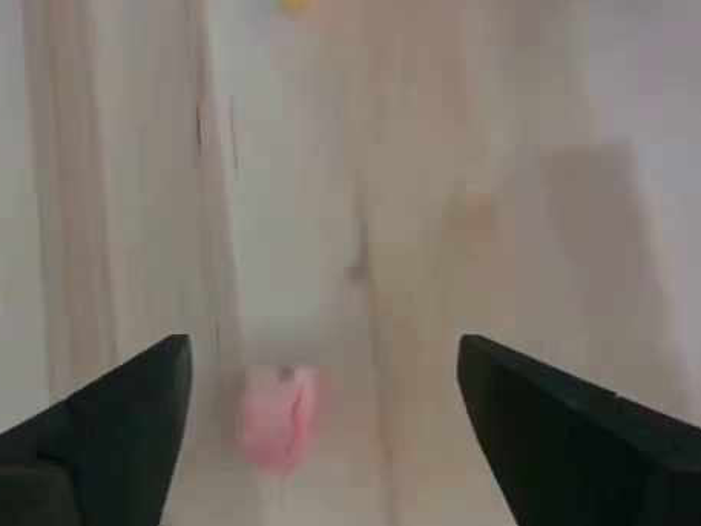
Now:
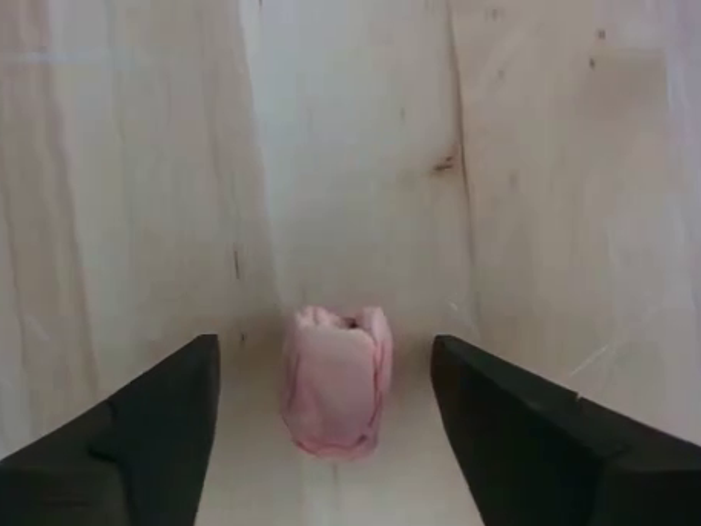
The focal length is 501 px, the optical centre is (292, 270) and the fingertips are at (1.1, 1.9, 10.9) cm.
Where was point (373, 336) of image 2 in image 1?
[293, 385]
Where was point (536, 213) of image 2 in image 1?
[417, 306]
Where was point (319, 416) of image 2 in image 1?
[258, 437]
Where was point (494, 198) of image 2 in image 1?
[390, 294]
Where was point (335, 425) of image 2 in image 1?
[269, 444]
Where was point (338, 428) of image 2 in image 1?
[272, 446]
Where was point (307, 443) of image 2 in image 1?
[250, 456]
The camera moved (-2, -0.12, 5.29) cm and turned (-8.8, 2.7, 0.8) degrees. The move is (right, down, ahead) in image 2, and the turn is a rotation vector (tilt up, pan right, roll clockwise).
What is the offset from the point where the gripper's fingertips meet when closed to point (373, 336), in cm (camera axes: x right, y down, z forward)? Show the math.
Match in image 1: (293, 385)
Lens distortion: small
With the camera's turn undone = (293, 385) rotated by (8.8, -2.7, -0.8) degrees = (271, 306)
Disparity in x = 271 - 373 = -102 px
Pixels from centre = 271 - 292 = -21 px
Depth = (focal length * move right - pixels from centre * move ahead) / disparity = (501 * (-2) - (-21) * 5.29) / (-102) = (-1002 - (-111.09)) / (-102) = -890.91 / (-102) = 8.7 cm
Right of the camera = (x - centre x) * depth / focal length = (373 - 292) * 8.7 / 501 = 1.4 cm
Down from the camera = (y - centre y) * depth / focal length = (336 - 270) * 8.7 / 501 = 1.1 cm
Offset = (right, down, depth) - fingertips = (1.4, 1.1, 8.7) - (1.1, 1.9, 10.9) = (0.3, -0.8, -2.2) cm
Would the fingertips close on that exact spot? maybe
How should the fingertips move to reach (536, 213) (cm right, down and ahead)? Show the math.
Match in image 1: (417, 306)
Lens distortion: small
With the camera's turn undone = (417, 306) rotated by (8.8, -2.7, -0.8) degrees = (392, 227)
Disparity in x = 392 - 536 = -144 px
Pixels from centre = 392 - 292 = 100 px
Depth = (focal length * move right - pixels from centre * move ahead) / disparity = (501 * (-2) - 100 * 5.29) / (-144) = (-1002 - 529) / (-144) = -1531 / (-144) = 10.6 cm
Right of the camera = (x - centre x) * depth / focal length = (536 - 292) * 10.6 / 501 = 5.2 cm
Down from the camera = (y - centre y) * depth / focal length = (213 - 270) * 10.6 / 501 = -1.2 cm
Offset = (right, down, depth) - fingertips = (5.2, -1.2, 10.6) - (1.1, 1.9, 10.9) = (4.1, -3.1, -0.3) cm
Would the fingertips close on that exact spot? no
